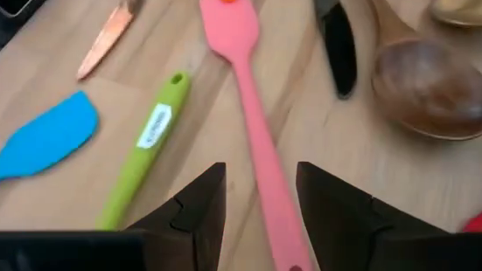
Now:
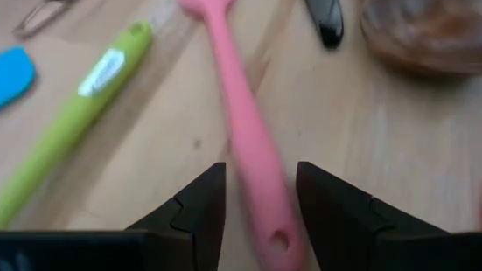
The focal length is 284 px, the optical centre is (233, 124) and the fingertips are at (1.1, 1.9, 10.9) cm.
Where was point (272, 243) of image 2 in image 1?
out of view
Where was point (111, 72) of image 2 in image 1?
[161, 126]
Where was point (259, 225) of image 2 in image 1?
[280, 263]
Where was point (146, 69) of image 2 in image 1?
[187, 115]
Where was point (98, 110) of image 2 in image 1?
[152, 158]
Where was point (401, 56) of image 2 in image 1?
[405, 116]
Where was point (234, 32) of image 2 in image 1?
[259, 77]
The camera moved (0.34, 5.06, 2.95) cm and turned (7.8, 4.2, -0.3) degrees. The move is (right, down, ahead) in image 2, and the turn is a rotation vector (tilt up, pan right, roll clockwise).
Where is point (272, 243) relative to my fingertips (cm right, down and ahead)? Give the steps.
Same point in image 1: out of view, so can't triangulate
Depth by eye ~ 9.9 cm
Right of the camera = (x - centre x) * depth / focal length = (272 - 233) * 9.9 / 284 = 1.4 cm
Down from the camera = (y - centre y) * depth / focal length = (243 - 124) * 9.9 / 284 = 4.1 cm
Offset = (right, down, depth) - fingertips = (1.4, 4.1, 9.9) - (1.1, 1.9, 10.9) = (0.3, 2.2, -1.0) cm
Between the fingers? no
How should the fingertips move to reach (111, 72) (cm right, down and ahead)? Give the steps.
Same point in image 1: (161, 126)
Lens distortion: small
Corrected for the turn = (161, 126) rotated by (-7.8, -4.2, 0.3) degrees = (137, 165)
Disparity in y = 165 - 72 = 93 px
Pixels from centre = 165 - 124 = 41 px
Depth = (focal length * move down - pixels from centre * move ahead) / disparity = (284 * 5.06 - 41 * 2.95) / 93 = (1437.04 - 120.95) / 93 = 1316.09 / 93 = 14.2 cm
Right of the camera = (x - centre x) * depth / focal length = (111 - 233) * 14.2 / 284 = -6.1 cm
Down from the camera = (y - centre y) * depth / focal length = (72 - 124) * 14.2 / 284 = -2.6 cm
Offset = (right, down, depth) - fingertips = (-6.1, -2.6, 14.2) - (1.1, 1.9, 10.9) = (-7.2, -4.5, 3.3) cm
Between the fingers? no
